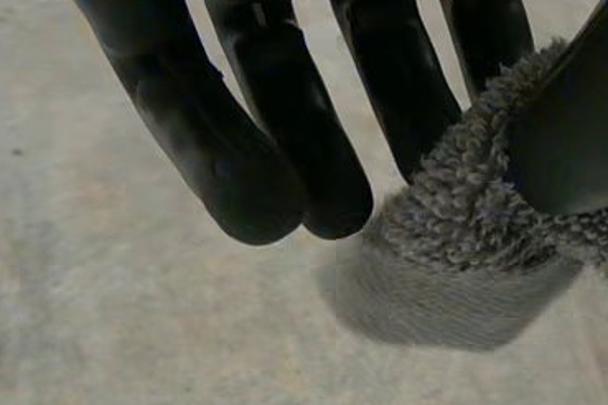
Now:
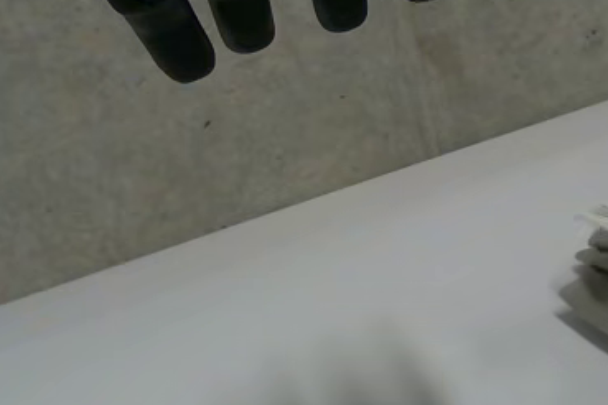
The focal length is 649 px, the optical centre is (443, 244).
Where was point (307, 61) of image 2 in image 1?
[489, 389]
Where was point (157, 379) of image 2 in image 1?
out of view
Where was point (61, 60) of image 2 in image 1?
[266, 401]
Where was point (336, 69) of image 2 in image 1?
[518, 395]
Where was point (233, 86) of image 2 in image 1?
out of view
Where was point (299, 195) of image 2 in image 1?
out of view
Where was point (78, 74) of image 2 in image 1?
out of view
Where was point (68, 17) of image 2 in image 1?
[275, 363]
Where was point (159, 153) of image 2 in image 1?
out of view
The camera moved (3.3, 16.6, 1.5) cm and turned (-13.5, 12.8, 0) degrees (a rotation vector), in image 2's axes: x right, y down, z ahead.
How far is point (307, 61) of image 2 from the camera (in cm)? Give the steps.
Match in image 1: (489, 389)
Lens distortion: small
With the camera's turn undone = (489, 389) rotated by (13.5, -12.8, 0) degrees = (343, 234)
Shift in y = 234 - 61 = 173 px
Pixels from centre = 234 - 244 = -10 px
Depth = (focal length * move down - pixels from centre * move ahead) / shift = (649 * 16.6 - (-10) * 1.5) / 173 = (10773.4 - (-15)) / 173 = 10788.4 / 173 = 62.4 cm
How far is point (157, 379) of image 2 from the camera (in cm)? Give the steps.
Match in image 1: out of view, so can't triangulate
Depth by eye ≈ 37.0 cm
